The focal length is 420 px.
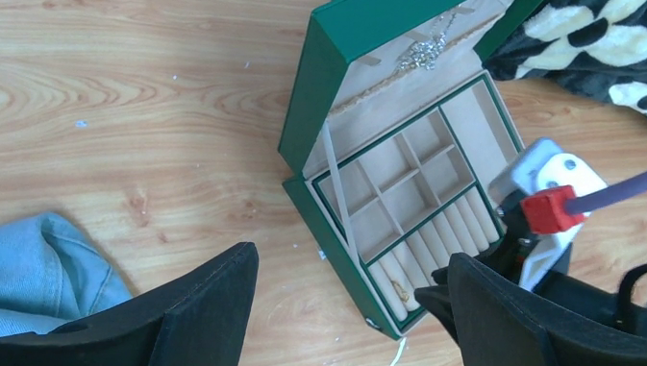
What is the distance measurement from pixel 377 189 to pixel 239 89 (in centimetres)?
15.6

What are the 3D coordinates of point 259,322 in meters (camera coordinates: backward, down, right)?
(-0.381, 0.129, -0.059)

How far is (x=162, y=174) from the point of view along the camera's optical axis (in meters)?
0.37

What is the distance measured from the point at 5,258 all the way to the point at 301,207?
219mm

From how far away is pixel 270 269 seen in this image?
0.39 m

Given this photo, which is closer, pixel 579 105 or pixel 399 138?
pixel 399 138

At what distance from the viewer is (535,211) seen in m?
0.19

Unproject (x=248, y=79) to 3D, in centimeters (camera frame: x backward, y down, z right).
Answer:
(-39.6, -9.6, -6.9)

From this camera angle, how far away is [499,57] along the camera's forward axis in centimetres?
41.8

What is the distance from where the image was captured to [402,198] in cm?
39.0

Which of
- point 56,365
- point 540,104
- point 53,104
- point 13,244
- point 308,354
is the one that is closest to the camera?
point 56,365

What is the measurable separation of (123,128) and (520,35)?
0.36 m

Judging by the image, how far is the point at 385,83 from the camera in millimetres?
321

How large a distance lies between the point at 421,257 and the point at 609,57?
0.890ft

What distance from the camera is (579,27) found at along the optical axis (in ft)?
1.22

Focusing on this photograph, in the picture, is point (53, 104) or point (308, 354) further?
point (308, 354)

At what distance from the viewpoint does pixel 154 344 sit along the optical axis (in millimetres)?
75
